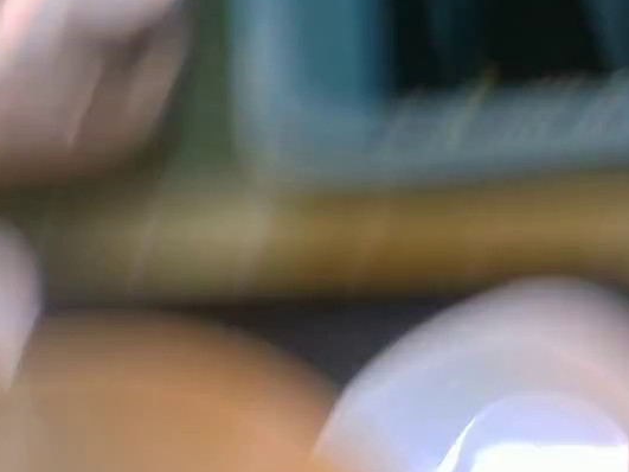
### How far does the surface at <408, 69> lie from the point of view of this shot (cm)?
43.2

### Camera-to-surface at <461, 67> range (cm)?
42.6

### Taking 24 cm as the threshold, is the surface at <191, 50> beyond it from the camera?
yes

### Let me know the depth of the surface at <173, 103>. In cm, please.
46.1

